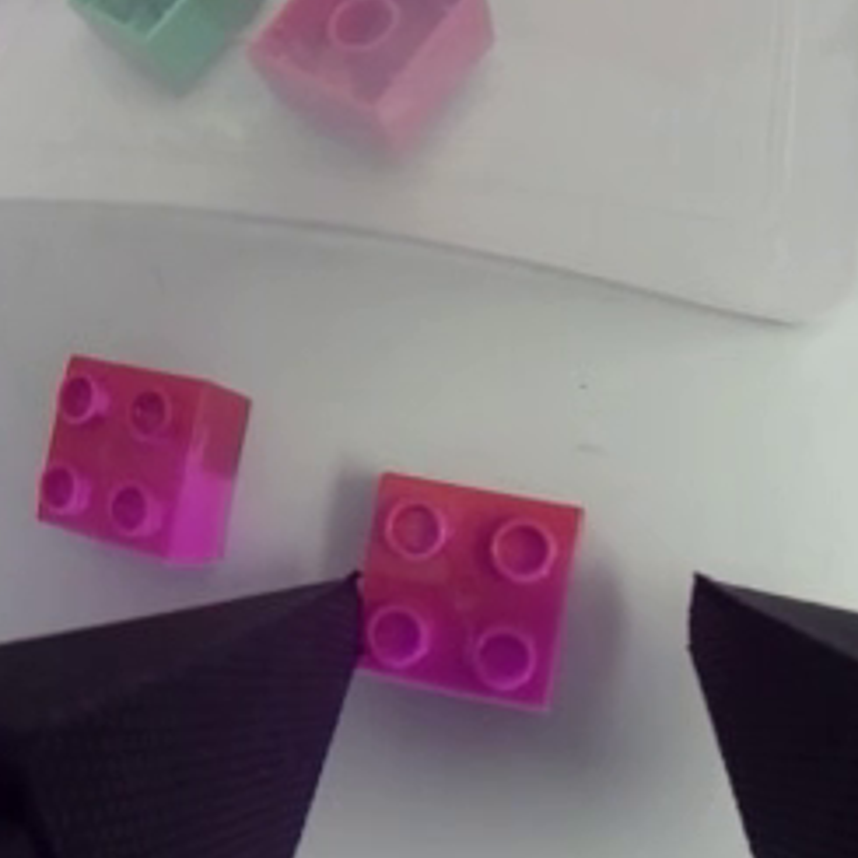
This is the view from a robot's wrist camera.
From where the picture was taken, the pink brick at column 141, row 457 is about 12.3 centimetres away.
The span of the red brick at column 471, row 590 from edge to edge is 3.1 centimetres.
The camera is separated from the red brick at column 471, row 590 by 11.5 centimetres.
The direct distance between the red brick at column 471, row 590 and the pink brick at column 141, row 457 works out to 6.0 centimetres.
